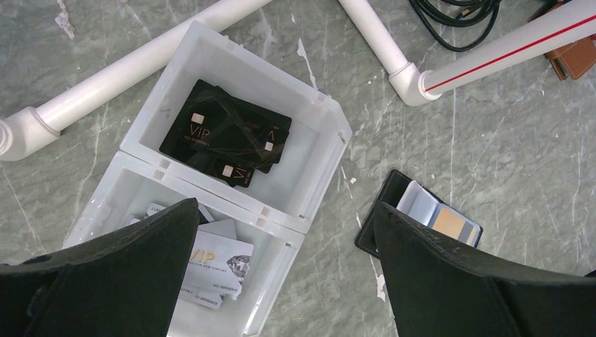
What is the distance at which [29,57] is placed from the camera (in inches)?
11.18

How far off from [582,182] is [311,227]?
0.430 meters

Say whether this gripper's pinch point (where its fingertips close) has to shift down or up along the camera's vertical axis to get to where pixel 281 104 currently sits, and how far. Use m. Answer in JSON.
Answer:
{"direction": "up", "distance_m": 0.085}

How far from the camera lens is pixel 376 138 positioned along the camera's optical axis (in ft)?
1.213

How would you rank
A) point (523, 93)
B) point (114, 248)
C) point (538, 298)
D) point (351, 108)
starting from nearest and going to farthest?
point (538, 298)
point (114, 248)
point (351, 108)
point (523, 93)

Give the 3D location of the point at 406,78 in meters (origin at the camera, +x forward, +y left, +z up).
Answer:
(0.349, -0.126, 0.106)

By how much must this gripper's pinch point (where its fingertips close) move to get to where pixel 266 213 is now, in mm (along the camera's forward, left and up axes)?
(105, 20, -19)

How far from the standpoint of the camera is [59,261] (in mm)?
74

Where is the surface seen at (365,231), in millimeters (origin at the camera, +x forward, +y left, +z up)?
(357, -81, -72)

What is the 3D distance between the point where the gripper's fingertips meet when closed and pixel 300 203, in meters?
0.151

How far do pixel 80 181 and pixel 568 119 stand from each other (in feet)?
2.112

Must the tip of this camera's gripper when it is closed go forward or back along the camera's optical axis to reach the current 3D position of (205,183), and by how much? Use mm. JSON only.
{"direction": "forward", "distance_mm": 94}

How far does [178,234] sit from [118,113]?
23.4 centimetres

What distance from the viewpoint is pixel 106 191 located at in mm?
227

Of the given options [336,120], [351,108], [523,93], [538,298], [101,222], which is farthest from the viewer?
[523,93]

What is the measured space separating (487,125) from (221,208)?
0.374 m

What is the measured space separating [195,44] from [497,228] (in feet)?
1.422

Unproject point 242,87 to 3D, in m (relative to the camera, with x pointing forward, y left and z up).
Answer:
(0.302, 0.054, 0.083)

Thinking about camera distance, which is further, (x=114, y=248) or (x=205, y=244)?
(x=205, y=244)

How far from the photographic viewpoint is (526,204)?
1.393 ft

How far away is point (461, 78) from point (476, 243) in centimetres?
22.8

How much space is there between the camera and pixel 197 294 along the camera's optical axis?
0.304 metres

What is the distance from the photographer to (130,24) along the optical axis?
0.306 metres

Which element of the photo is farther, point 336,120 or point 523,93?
point 523,93

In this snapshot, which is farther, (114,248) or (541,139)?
(541,139)

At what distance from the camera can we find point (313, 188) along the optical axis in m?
0.302

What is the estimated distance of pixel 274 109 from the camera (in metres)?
0.332
